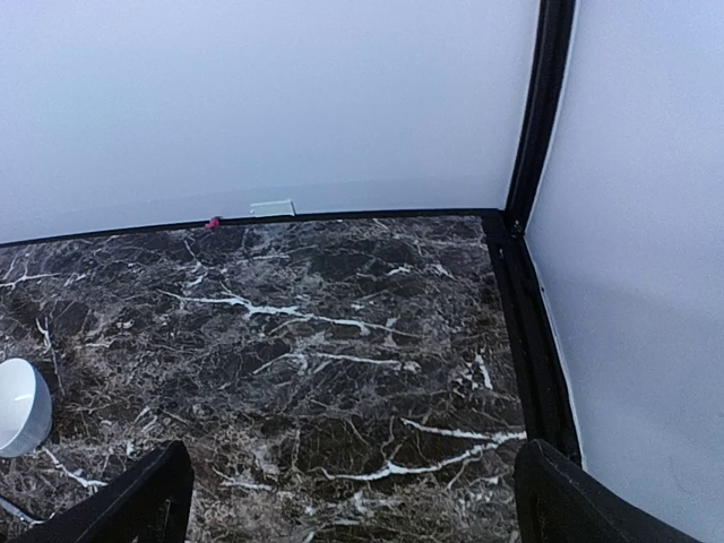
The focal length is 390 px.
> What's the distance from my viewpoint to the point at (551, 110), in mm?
389 mm
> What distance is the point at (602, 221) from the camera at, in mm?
320 mm
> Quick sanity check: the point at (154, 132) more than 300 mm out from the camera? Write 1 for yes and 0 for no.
1
